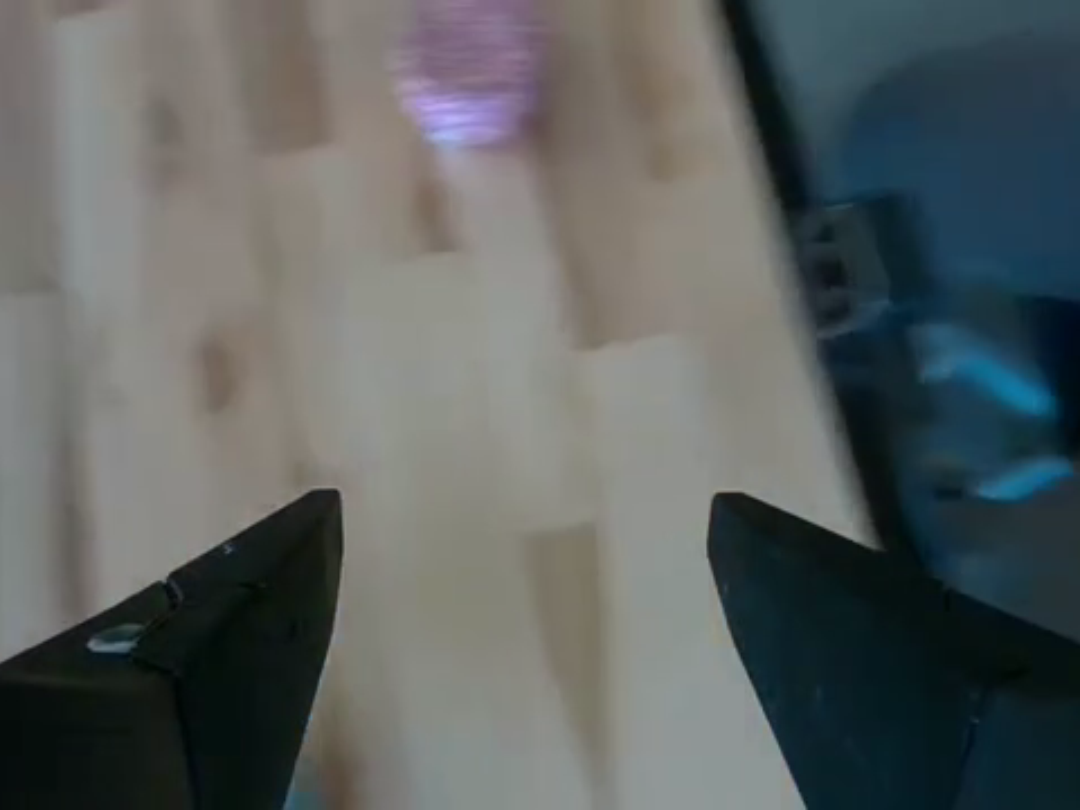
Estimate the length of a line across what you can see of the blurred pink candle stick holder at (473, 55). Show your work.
True span ≈ 6.5 cm
Edge pixels: (399, 74), (536, 74)
Span in the image = 536 − 399 = 137 px
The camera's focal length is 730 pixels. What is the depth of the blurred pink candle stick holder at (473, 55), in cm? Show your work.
Distance from the camera = focal length × true span / span in the image = 730 × 6.5 / 137 = 34.6 cm
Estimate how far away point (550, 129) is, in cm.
36.2
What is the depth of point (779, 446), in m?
0.325
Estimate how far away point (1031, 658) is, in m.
0.061
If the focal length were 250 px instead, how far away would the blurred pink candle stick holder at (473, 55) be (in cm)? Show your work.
Distance from the camera = focal length × true span / span in the image = 250 × 6.5 / 137 = 11.9 cm
